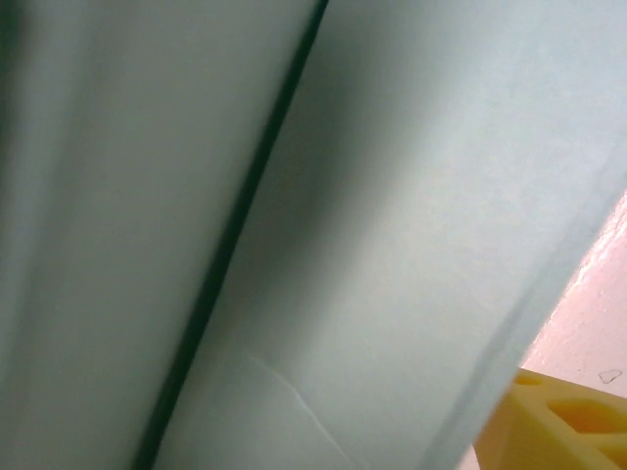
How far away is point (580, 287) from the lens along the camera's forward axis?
5.61 inches

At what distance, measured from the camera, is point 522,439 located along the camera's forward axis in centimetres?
6.9

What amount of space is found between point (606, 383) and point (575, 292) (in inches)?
1.51

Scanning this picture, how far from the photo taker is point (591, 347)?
0.476ft

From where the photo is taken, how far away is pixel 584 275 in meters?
0.14

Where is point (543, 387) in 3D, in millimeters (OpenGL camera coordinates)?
(46, -30, -76)

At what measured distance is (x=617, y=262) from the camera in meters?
0.14

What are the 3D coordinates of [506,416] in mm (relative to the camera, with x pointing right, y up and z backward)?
(38, -35, -75)

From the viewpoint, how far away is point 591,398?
0.07 m

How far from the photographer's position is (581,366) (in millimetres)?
147

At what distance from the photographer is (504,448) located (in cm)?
7.5

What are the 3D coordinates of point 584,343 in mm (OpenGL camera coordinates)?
(103, -40, -145)

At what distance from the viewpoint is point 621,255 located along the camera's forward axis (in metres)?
0.14
